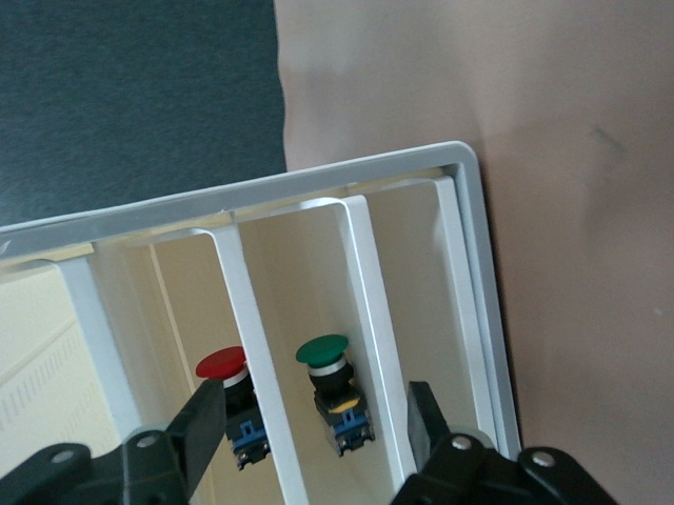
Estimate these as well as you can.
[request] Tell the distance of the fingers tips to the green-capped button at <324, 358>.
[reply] Approximately 11.8 cm.
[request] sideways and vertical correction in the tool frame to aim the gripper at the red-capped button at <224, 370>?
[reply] 7.0 cm left, 2.7 cm down.
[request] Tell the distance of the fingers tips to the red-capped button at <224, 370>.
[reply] Approximately 13.7 cm.
